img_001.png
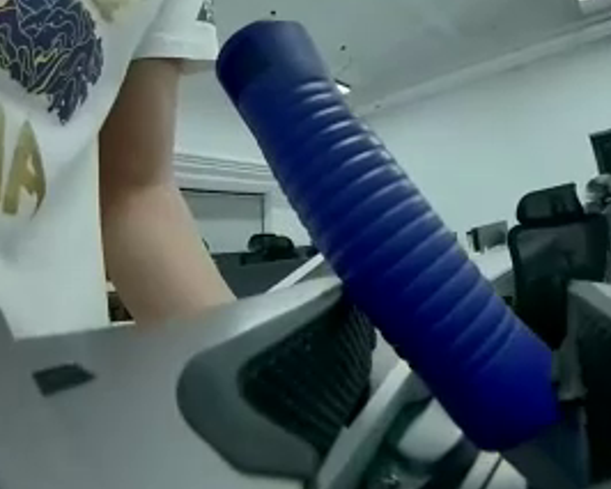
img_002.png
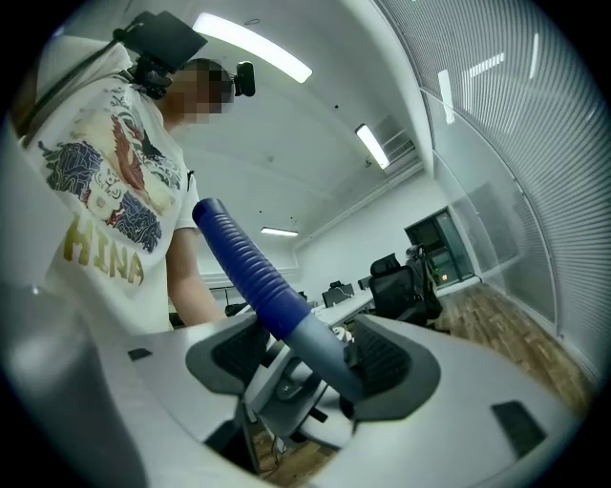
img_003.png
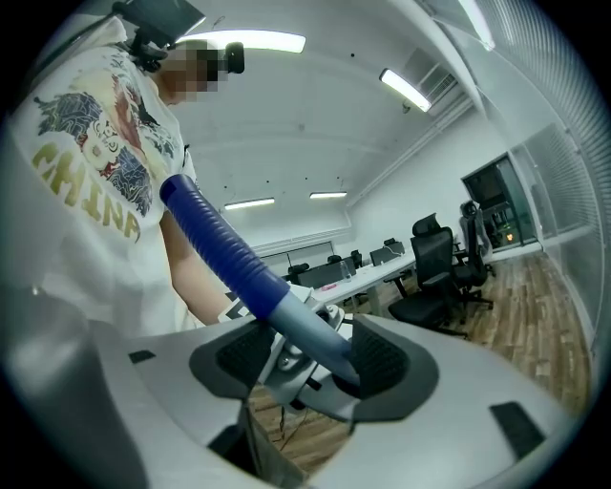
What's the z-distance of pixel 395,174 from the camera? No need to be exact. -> Roughly 3.5 m.
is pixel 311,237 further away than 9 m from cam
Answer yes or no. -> No.
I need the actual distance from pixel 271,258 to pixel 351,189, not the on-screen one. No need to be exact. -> Roughly 3.8 m.
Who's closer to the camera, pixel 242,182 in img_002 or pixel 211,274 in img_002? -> Pixel 242,182 in img_002.
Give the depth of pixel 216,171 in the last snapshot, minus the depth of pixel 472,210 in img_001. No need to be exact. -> -1.3 m.
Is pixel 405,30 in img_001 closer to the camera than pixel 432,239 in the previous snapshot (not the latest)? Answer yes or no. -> No.
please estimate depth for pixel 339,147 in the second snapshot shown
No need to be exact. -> Roughly 2.7 m.
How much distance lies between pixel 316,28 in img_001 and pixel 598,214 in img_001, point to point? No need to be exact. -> Roughly 3.8 m.
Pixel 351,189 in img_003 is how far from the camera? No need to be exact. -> Roughly 5.1 m.
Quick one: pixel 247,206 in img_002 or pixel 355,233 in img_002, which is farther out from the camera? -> Pixel 355,233 in img_002.
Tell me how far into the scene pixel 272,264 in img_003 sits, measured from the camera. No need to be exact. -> Roughly 4.8 m.
